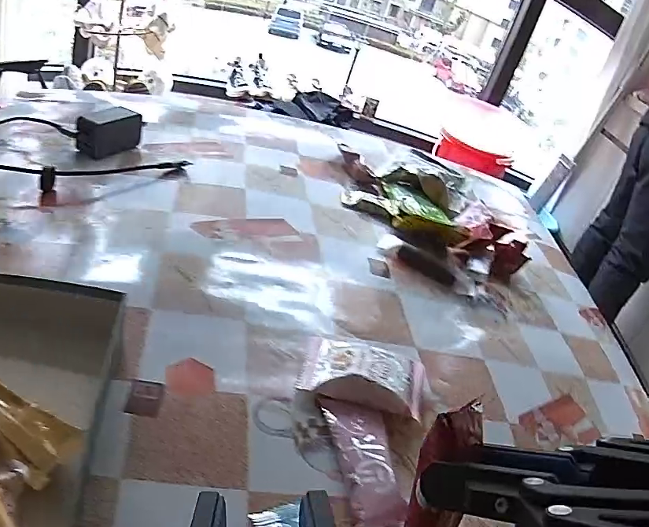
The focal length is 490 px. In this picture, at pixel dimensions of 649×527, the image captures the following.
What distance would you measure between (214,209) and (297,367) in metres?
0.19

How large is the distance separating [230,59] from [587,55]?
161.1 cm

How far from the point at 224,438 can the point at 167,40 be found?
5.449 ft

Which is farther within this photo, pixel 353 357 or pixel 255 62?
pixel 255 62

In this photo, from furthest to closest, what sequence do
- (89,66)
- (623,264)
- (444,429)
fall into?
1. (89,66)
2. (623,264)
3. (444,429)

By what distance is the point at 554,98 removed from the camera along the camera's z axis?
6.834 feet

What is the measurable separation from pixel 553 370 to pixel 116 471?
37.9cm

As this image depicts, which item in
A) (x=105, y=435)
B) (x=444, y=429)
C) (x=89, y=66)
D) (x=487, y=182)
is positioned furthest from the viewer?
(x=89, y=66)

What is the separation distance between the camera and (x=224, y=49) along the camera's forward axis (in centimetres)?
198.3

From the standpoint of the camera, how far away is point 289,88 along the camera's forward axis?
6.078 ft

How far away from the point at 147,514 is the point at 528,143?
2.41 metres

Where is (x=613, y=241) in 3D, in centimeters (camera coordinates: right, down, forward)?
(93.3, -12.7, 137.4)

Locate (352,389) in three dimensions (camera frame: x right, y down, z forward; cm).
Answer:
(1.8, 7.7, 28.9)

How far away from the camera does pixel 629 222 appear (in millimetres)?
1251

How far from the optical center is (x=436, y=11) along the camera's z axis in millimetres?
1951

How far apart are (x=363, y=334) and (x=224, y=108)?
446 millimetres

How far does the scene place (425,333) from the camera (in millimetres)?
383

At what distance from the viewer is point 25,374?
23.4 centimetres

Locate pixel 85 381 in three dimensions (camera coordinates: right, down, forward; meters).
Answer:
(-0.135, 0.062, 0.244)

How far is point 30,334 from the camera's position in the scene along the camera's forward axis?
10.11 inches

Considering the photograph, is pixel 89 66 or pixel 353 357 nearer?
pixel 353 357

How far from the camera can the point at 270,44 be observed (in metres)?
2.02
